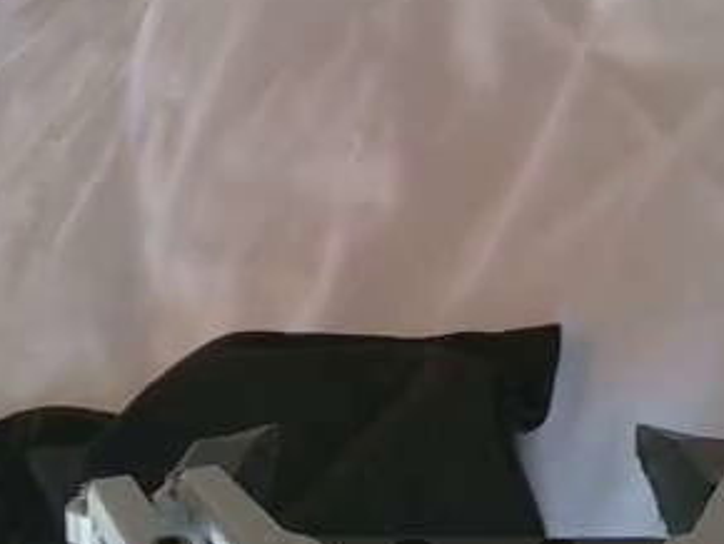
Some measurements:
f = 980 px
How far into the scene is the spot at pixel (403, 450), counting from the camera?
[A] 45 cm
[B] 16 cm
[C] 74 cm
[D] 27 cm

[D] 27 cm

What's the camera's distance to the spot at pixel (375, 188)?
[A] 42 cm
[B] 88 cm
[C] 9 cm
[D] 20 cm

[A] 42 cm

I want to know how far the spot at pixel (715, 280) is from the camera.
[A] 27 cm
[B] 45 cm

[A] 27 cm

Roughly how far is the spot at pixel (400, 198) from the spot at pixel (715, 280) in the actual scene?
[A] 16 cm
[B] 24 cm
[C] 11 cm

[A] 16 cm

